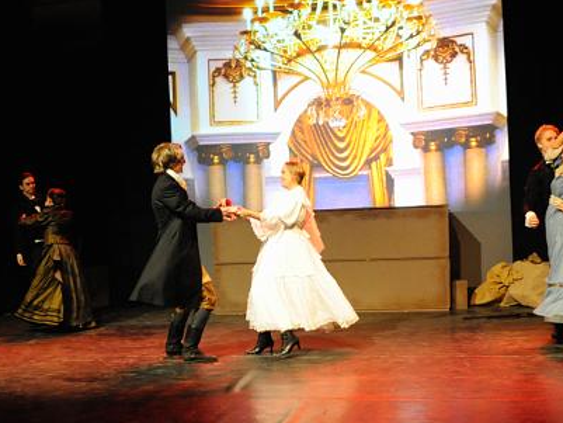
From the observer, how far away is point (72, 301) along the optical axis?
7.06 meters

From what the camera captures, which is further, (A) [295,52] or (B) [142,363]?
(A) [295,52]

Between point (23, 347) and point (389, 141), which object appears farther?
point (389, 141)

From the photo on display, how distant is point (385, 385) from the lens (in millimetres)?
4060

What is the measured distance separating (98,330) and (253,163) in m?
2.86

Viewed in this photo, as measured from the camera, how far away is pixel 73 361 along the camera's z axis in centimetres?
529

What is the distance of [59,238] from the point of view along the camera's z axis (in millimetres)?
7153

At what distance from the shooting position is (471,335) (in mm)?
6004

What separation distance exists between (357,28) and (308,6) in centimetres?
67

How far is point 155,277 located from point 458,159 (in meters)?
4.68

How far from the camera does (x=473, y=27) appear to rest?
8.40 meters

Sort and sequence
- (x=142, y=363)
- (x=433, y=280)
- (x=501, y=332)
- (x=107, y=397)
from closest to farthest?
(x=107, y=397)
(x=142, y=363)
(x=501, y=332)
(x=433, y=280)

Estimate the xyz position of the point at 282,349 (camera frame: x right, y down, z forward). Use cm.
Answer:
(1, 99, 525)

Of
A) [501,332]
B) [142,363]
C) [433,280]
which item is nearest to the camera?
[142,363]

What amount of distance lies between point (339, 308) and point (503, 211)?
4.00 metres

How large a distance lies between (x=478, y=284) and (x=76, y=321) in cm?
461

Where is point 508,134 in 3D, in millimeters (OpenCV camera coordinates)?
(2582, -874, 8511)

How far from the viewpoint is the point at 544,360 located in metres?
4.72

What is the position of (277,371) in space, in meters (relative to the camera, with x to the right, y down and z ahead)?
(-0.03, 1.00, 4.58)

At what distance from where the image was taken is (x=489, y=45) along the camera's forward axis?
8.36 metres

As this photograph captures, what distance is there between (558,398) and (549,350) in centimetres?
154

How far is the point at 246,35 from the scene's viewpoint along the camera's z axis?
8.78 m

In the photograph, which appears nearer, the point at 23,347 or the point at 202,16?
the point at 23,347
